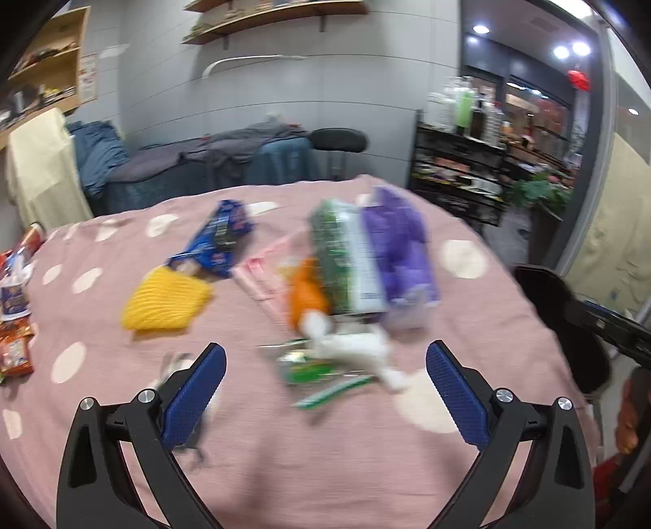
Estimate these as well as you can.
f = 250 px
Measured from the camera, the surface at 369,255 is 0.247 m away.
Measured from the camera, the surface at 232,110 is 1.343 m away.
Measured from the camera, the surface at 397,368 is 0.202 m away.
